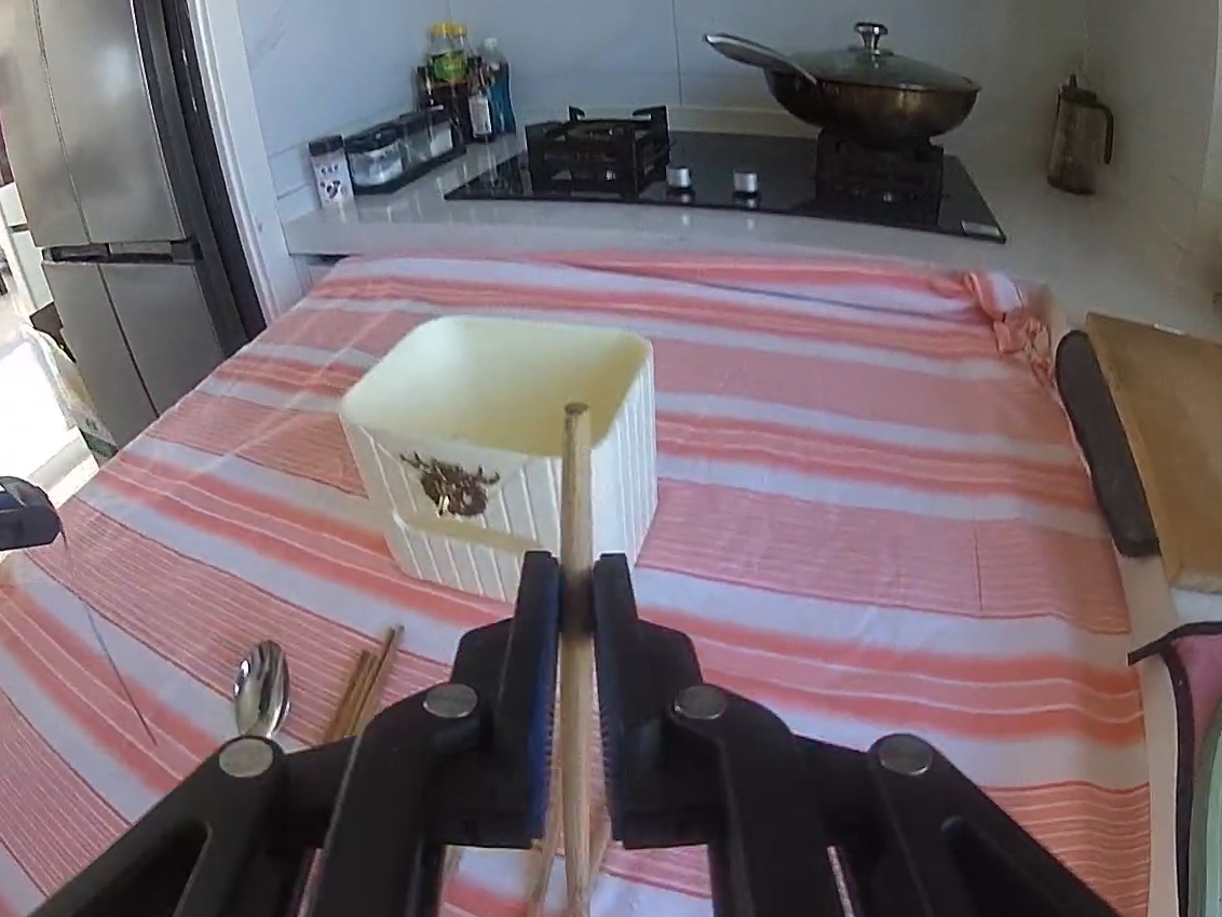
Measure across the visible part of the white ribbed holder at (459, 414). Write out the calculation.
True span ≈ 18.1 cm
Edges: (493, 318), (503, 599)
Span in pixels = √((503 - 493)² + (599 - 318)²) = 281 px
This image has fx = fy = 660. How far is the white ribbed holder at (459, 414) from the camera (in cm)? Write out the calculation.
Depth = focal length · true span / span in pixels = 660 · 18.1 / 281 = 42.5 cm
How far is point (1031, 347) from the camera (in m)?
0.54
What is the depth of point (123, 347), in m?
1.28
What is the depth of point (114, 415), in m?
1.51
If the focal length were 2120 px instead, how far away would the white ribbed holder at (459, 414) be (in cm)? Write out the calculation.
Depth = focal length · true span / span in pixels = 2120 · 18.1 / 281 = 136.6 cm
